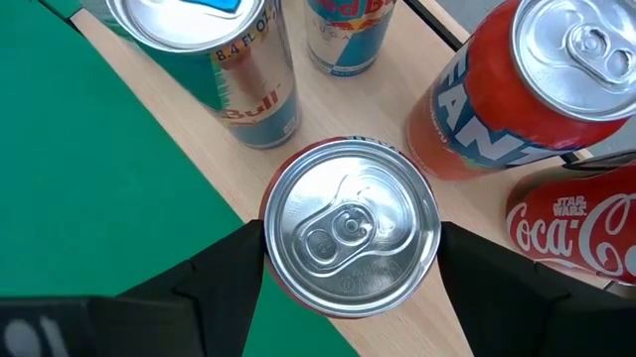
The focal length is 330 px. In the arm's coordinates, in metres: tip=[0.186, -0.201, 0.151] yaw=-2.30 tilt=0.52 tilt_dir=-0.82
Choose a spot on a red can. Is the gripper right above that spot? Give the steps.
Red can: pixel (350, 230)
Spot straight below the gripper: (351, 235)
Gap right in the image ≈ -0.003 m
Gap up in the image ≈ 0.002 m
Image right, in the arm's axes = (cos(yaw), sin(yaw)) = (cos(-2.30), sin(-2.30)) = (-0.666, -0.746)
Image up, in the arm's axes = (-sin(yaw), cos(yaw)) = (0.746, -0.666)
Move = gap right × image right + gap up × image up = -0.003 × (-0.666, -0.746) + 0.002 × (0.746, -0.666) = (0.003, 0.001) m
Goal = tip + move = (0.186, -0.201) + (0.003, 0.001) = (0.189, -0.200) m
Distance to move = √(0.003² + 0.001²) = 0.003 m
Lined up (within 0.02 m)? 0.003 < 0.02, so yes
